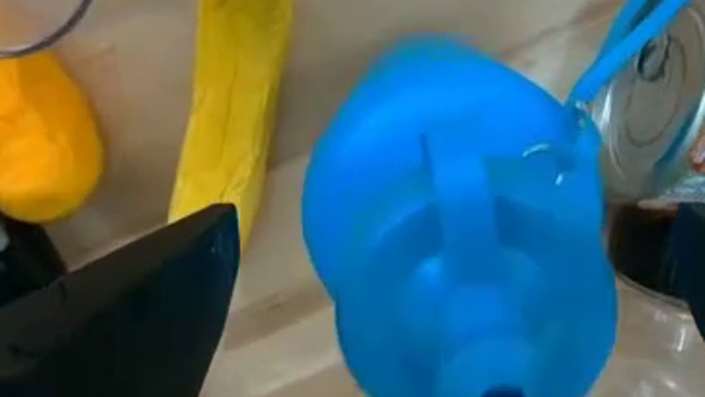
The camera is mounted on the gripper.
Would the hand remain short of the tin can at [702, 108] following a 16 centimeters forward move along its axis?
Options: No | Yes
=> No
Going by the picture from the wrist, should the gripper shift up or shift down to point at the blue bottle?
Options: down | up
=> up
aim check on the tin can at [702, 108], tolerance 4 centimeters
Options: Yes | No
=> No
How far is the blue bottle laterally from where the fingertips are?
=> Left: 0.2 centimeters.
